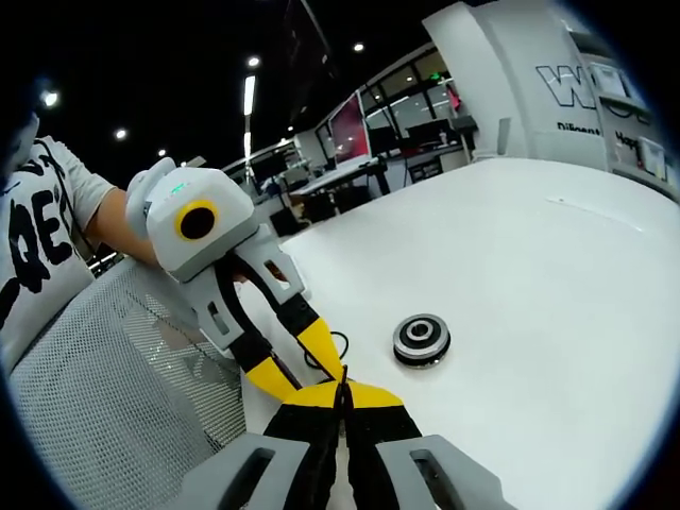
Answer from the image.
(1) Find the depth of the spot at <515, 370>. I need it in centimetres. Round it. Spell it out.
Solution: eleven centimetres
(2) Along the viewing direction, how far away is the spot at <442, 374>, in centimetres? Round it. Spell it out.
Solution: thirteen centimetres
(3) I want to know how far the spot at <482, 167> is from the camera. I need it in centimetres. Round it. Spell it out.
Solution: sixty-six centimetres
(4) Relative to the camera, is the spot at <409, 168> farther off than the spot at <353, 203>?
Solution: no
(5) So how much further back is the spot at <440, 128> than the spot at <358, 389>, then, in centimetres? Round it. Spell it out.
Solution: one hundred eighty-five centimetres
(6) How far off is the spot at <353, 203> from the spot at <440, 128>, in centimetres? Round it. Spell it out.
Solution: one hundred thirty-four centimetres
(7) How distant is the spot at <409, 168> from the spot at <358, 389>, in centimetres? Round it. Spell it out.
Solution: one hundred ninety-five centimetres
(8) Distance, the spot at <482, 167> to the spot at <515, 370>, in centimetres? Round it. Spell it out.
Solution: eighty-three centimetres
